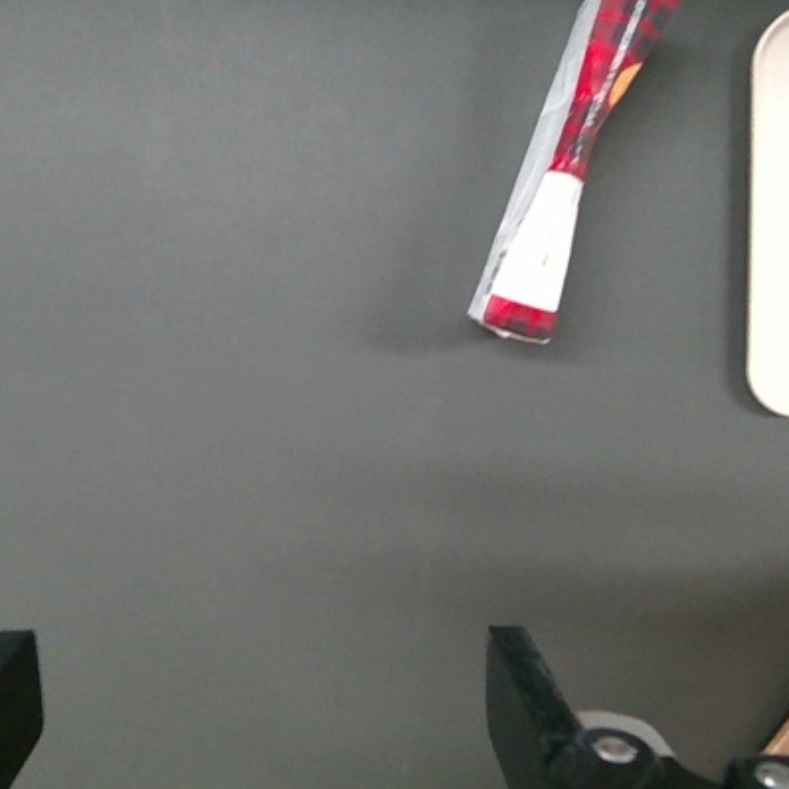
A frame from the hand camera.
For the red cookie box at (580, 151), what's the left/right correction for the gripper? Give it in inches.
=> 6.1 right
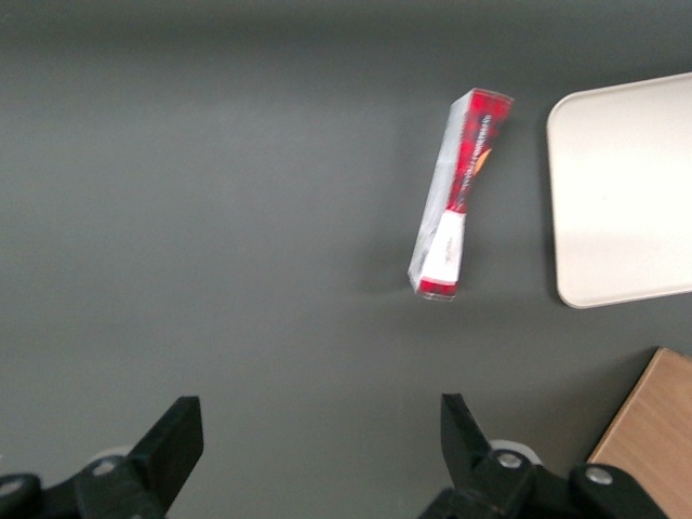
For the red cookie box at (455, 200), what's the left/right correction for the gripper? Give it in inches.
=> 4.7 right
